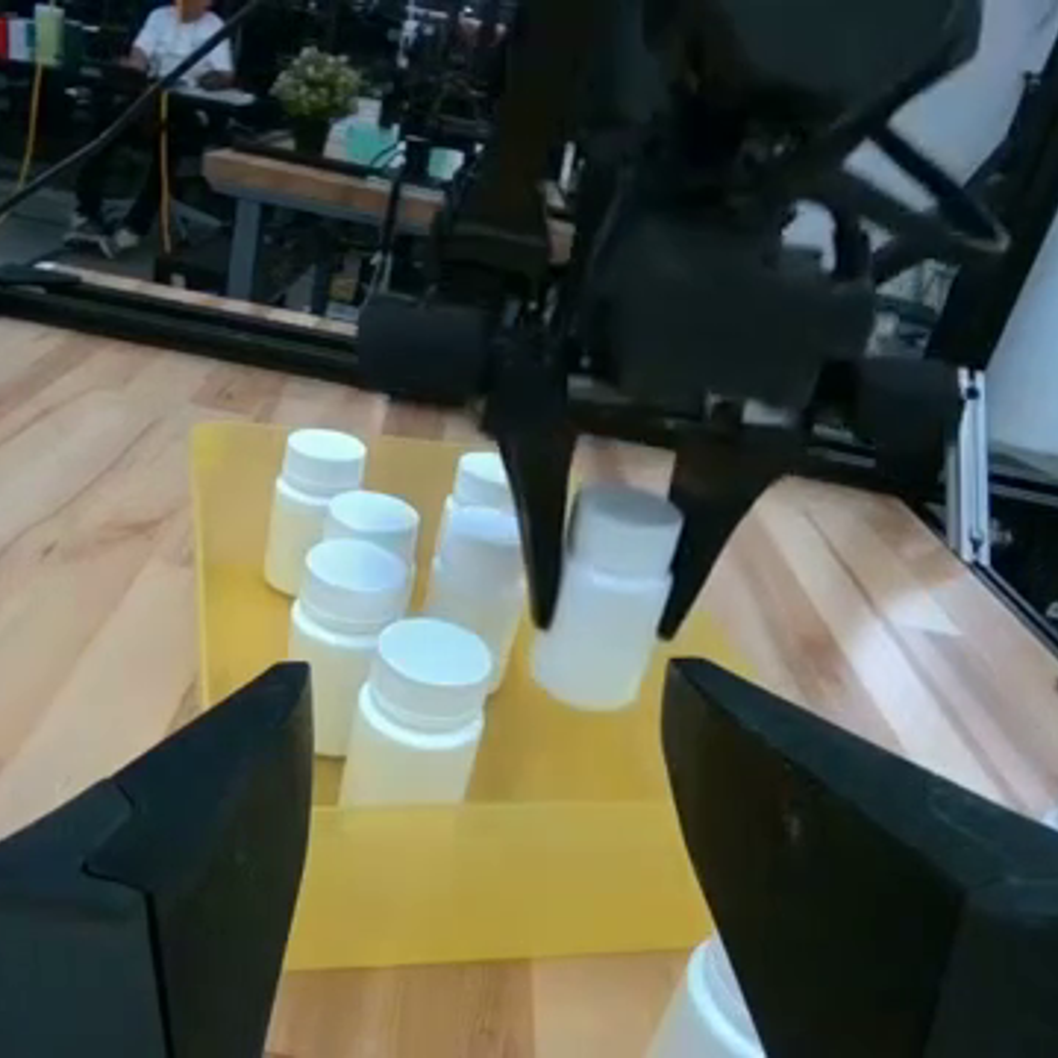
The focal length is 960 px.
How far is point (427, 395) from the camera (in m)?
0.28
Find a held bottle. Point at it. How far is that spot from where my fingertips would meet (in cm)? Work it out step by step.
Where the fingertips would meet: at (500, 706), depth ≈ 11.0 cm
Held bottle: at (606, 601), depth ≈ 31.2 cm
Ahead = object depth − fingertip depth = 31.2 − 11.0 = 20.2 cm
Right of the fingertips ≈ 5.4 cm
Down from the fingertips ≈ 0.1 cm
Straight-line distance = √(ahead² + right² + down²) = √(20.2² + 5.4² + 0.1²) = 20.9 cm
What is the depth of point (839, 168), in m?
0.24
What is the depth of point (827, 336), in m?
0.23
